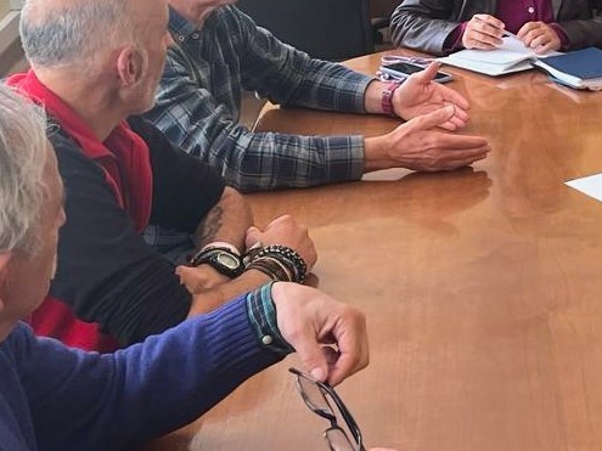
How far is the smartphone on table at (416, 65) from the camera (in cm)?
298.0
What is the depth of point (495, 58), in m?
3.01
